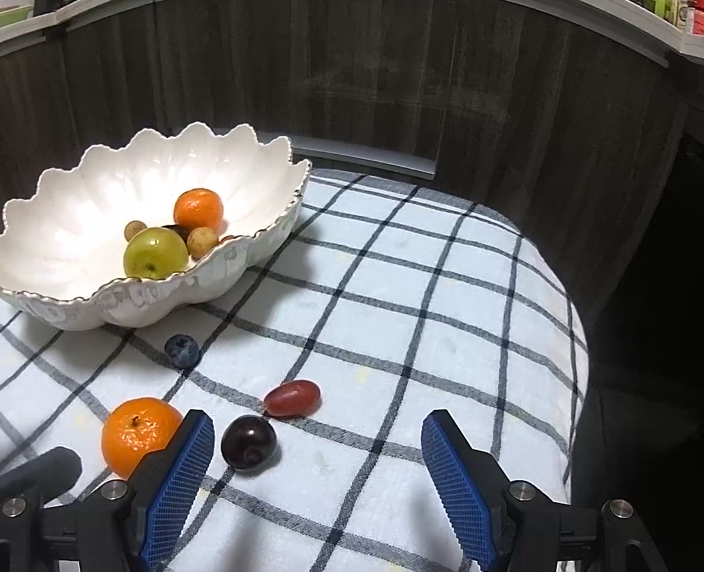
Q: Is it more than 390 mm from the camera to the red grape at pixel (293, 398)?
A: no
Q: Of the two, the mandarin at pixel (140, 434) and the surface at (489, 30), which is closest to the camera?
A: the mandarin at pixel (140, 434)
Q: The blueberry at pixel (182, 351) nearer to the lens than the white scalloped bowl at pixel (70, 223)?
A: yes
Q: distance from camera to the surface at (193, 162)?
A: 36.3 cm
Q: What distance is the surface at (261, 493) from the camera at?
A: 15.4 cm
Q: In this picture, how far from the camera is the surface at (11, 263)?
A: 20.8 cm
